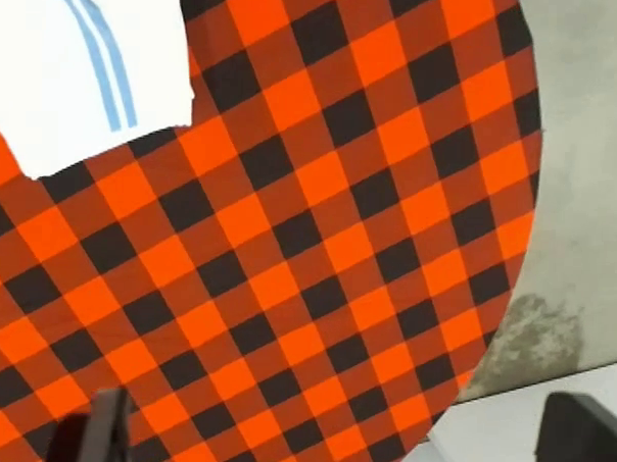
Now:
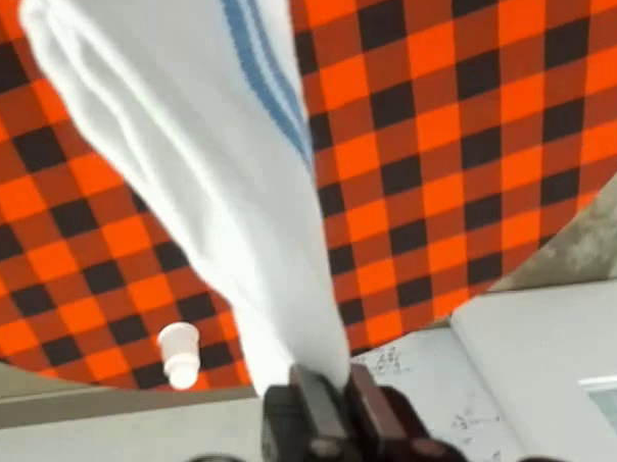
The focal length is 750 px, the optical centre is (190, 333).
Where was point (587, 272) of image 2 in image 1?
[556, 368]
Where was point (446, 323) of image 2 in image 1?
[422, 441]
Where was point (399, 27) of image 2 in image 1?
[242, 274]
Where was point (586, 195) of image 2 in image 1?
[466, 373]
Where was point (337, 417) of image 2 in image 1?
on the gripper
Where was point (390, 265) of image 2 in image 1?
[296, 460]
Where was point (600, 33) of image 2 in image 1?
[431, 247]
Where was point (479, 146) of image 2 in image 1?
[349, 351]
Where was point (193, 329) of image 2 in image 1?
out of view
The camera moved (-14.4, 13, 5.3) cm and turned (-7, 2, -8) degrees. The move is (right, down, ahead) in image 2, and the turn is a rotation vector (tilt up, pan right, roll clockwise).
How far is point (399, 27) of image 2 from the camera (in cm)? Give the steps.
In image 1: (242, 274)
Lens distortion: small
Corrected for the turn = (242, 274) rotated by (7, -2, 8) degrees = (231, 187)
Disparity in x = 231 - 399 = -168 px
Pixels from centre = 231 - 190 = 41 px
Depth = (focal length * move right - pixels from centre * move ahead) / disparity = (750 * (-14.4) - 41 * 5.3) / (-168) = (-10800 - 217.3) / (-168) = -11017.3 / (-168) = 65.6 cm
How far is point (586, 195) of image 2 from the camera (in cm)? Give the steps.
In image 1: (466, 373)
Lens distortion: small
Corrected for the turn = (466, 373) rotated by (7, -2, 8) degrees = (434, 317)
Disparity in x = 434 - 586 = -152 px
Pixels from centre = 434 - 190 = 244 px
Depth = (focal length * move right - pixels from centre * move ahead) / disparity = (750 * (-14.4) - 244 * 5.3) / (-152) = (-10800 - 1293.2) / (-152) = -12093.2 / (-152) = 79.6 cm
